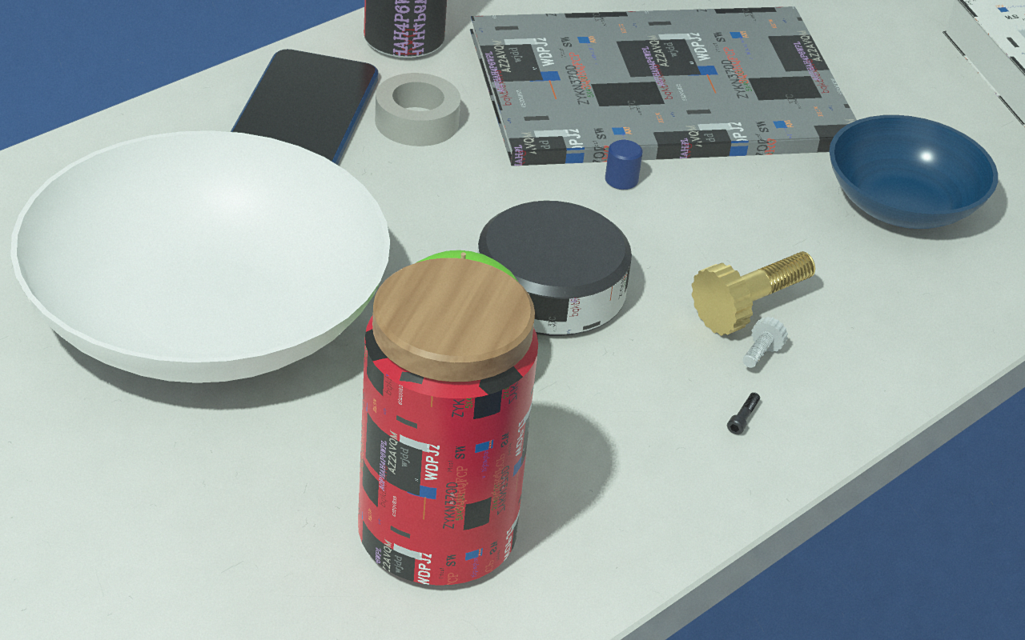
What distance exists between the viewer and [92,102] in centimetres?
256.7

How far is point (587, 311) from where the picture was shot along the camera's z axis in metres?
1.063

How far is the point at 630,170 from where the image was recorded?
117.3 centimetres

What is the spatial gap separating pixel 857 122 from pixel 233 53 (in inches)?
63.48

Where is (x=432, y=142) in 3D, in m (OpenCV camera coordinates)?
(-0.049, -0.109, 1.202)

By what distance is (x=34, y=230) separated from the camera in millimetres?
1048

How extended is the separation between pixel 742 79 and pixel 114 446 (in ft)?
1.637

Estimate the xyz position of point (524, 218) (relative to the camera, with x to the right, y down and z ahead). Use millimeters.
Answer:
(6, -57, 1095)

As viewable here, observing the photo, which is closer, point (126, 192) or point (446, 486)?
point (446, 486)

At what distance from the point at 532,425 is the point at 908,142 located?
347 mm

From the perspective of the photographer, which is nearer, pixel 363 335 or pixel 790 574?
pixel 363 335

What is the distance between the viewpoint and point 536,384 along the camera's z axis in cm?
104.3

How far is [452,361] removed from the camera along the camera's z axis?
2.740 ft

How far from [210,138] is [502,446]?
328 millimetres

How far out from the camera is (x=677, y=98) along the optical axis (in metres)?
1.243

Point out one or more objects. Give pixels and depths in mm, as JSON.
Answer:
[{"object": "can", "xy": [562, 262], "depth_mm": 1068}]

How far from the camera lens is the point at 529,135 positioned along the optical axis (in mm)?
1199

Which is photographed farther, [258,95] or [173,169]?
[258,95]
